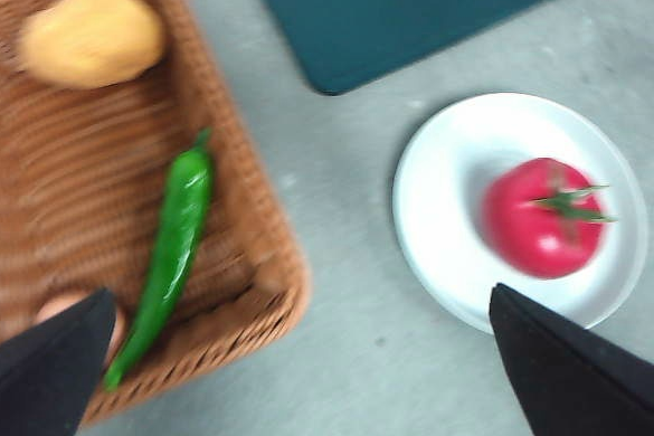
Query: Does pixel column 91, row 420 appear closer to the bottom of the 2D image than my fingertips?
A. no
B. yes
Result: B. yes
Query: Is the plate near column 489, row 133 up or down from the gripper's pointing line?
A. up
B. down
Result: B. down
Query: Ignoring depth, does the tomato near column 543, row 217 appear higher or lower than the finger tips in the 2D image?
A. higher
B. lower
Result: A. higher
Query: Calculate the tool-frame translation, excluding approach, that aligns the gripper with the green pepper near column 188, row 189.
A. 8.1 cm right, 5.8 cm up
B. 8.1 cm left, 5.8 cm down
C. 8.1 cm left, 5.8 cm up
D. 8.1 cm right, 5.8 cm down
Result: B. 8.1 cm left, 5.8 cm down
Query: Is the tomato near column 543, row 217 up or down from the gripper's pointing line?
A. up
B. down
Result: B. down
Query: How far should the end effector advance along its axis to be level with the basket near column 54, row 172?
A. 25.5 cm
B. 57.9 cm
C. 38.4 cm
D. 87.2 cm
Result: A. 25.5 cm
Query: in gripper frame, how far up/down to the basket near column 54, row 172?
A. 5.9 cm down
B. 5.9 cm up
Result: A. 5.9 cm down
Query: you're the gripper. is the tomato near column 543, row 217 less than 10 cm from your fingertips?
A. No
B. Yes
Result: A. No
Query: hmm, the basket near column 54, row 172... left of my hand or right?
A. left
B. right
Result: A. left
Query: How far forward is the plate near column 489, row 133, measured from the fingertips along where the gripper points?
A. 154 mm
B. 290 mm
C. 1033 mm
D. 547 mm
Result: B. 290 mm
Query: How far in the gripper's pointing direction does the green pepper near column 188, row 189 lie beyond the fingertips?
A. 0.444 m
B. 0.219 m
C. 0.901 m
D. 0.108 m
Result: B. 0.219 m
